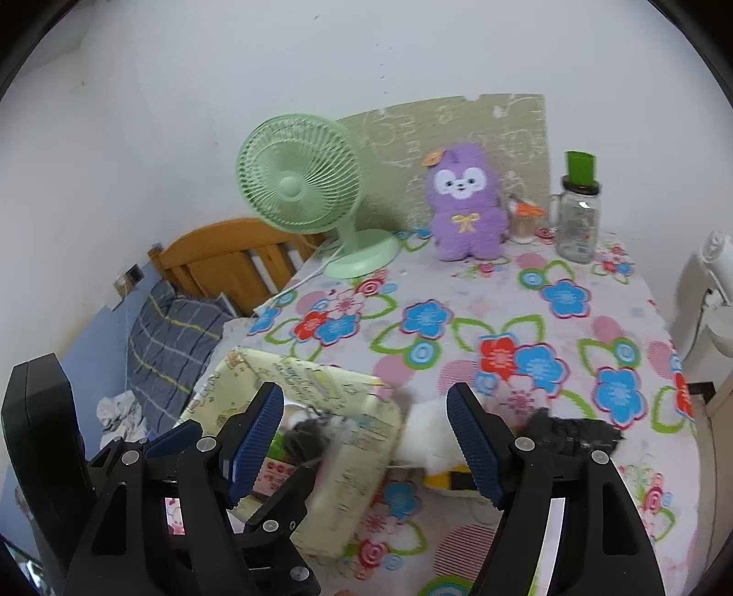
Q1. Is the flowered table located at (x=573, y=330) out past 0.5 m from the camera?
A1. No

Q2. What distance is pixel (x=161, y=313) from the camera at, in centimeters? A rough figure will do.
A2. 97 cm

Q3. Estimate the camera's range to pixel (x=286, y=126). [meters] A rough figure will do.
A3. 0.34 m

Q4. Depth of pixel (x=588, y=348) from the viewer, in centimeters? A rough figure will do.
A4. 27 cm

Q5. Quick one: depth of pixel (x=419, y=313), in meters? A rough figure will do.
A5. 0.41 m

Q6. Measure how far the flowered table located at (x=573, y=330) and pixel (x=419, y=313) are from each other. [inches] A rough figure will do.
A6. 9 in

